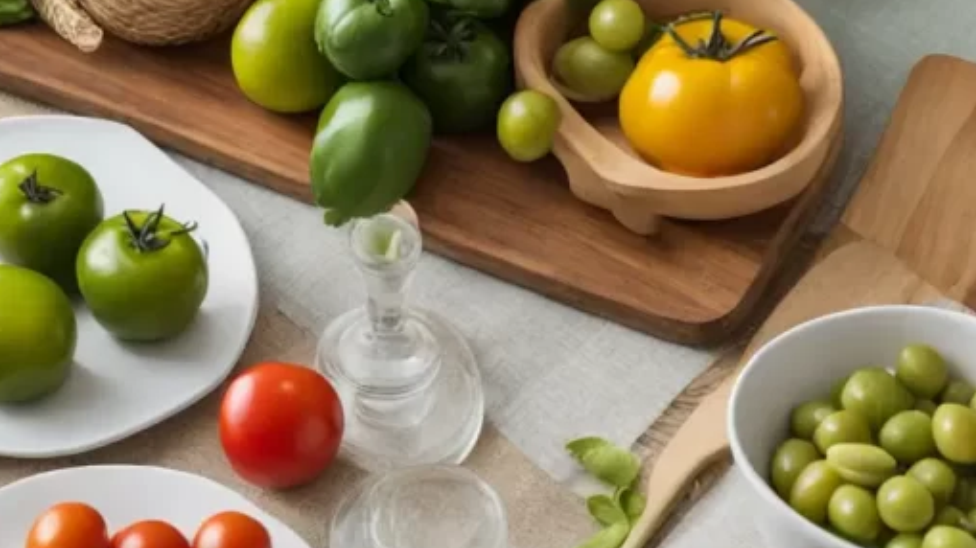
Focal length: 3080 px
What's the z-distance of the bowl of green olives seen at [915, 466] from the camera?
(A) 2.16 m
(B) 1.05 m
B
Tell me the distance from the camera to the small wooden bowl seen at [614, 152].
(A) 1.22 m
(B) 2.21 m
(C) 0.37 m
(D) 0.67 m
A
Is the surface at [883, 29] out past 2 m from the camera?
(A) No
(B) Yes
A
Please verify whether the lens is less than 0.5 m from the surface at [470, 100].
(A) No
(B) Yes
A
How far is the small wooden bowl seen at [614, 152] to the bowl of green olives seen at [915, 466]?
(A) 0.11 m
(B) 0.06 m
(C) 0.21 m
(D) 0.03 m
C
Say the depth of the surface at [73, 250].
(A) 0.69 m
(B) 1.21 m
B
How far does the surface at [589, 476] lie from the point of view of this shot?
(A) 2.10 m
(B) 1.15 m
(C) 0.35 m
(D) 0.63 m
B
